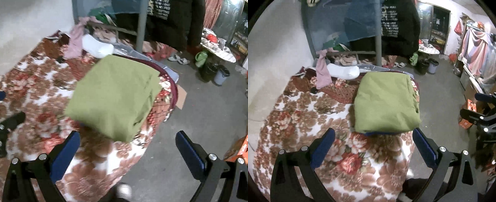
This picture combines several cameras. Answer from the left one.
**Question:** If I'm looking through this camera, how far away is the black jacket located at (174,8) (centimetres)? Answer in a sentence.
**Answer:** That's 45.1 centimeters.

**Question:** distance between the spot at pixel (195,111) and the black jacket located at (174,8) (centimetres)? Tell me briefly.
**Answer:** 115.5 centimeters

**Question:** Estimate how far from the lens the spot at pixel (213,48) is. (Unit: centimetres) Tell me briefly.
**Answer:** Somewhere near 137.7 centimeters.

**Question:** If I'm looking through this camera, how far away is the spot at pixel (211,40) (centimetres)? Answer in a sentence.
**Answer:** The depth is 139.7 centimeters.

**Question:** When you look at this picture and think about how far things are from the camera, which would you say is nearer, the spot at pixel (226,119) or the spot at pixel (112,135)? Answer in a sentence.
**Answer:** The spot at pixel (112,135) sits closer.

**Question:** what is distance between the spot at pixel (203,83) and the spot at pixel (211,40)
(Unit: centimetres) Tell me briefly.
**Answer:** Estimated: 81.8 centimeters.

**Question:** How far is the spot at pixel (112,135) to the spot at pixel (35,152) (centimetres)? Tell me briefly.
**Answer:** 43.8 centimeters or so.

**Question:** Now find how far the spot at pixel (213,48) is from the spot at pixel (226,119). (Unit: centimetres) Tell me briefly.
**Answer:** About 116.4 centimeters apart.

